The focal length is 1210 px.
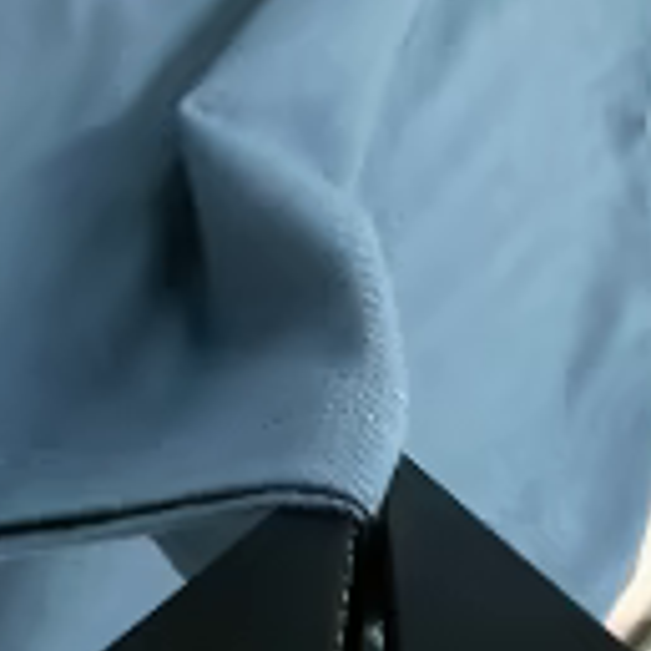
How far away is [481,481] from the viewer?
352mm

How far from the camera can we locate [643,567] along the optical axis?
46.8 centimetres

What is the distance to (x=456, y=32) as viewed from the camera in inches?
12.29

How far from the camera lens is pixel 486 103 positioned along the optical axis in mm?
325

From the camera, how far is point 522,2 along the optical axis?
0.33 meters
